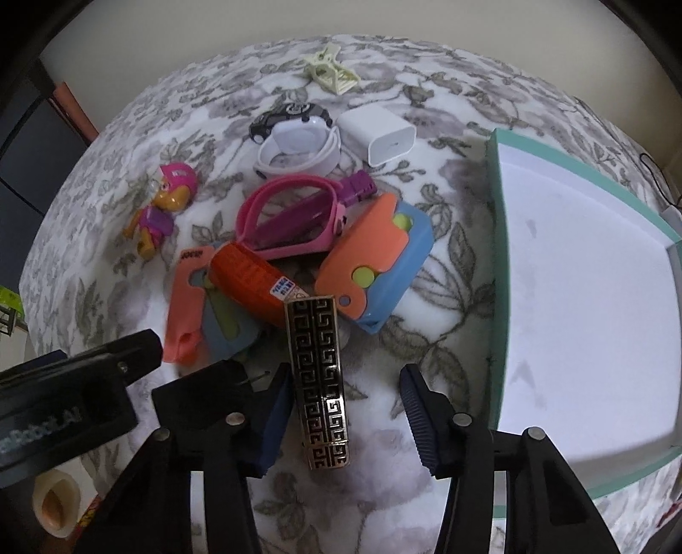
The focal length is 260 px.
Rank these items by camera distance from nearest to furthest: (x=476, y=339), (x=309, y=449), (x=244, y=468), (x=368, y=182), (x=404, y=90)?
(x=244, y=468), (x=309, y=449), (x=476, y=339), (x=368, y=182), (x=404, y=90)

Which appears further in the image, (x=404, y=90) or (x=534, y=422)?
(x=404, y=90)

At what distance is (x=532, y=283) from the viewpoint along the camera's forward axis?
12.9cm

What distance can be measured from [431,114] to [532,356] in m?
0.21

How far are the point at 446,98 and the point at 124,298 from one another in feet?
1.14

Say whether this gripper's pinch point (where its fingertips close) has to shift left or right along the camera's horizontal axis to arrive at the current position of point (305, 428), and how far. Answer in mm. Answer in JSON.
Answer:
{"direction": "left", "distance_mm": 18}

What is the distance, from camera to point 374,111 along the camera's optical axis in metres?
0.15

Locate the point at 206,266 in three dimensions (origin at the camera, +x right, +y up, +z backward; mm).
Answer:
(-80, 20, -136)

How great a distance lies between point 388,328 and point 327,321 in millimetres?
43

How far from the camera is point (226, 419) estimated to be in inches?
2.91

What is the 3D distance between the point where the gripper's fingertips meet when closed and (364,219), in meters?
0.08

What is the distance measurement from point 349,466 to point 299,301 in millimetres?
87

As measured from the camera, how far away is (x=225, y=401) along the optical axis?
0.11m

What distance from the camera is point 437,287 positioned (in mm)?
138

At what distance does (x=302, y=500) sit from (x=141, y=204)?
28.3 cm

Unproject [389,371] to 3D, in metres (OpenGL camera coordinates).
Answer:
(0.022, -0.036, -0.127)

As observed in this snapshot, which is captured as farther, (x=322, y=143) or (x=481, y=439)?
(x=322, y=143)

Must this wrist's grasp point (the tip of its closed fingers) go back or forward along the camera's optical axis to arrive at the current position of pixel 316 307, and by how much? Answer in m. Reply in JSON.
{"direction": "back", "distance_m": 0.027}

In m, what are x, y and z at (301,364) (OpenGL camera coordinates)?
(-0.018, -0.026, -0.101)

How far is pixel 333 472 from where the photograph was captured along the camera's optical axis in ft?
0.37

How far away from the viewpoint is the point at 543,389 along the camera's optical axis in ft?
0.36

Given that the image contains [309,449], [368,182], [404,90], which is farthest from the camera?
[404,90]

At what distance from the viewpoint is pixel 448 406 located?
0.08 meters

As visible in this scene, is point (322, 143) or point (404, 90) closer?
point (322, 143)

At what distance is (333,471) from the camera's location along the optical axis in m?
0.11

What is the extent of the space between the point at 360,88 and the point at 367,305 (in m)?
0.23

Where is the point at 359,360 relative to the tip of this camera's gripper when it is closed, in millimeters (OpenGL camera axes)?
(6, 6, -1)
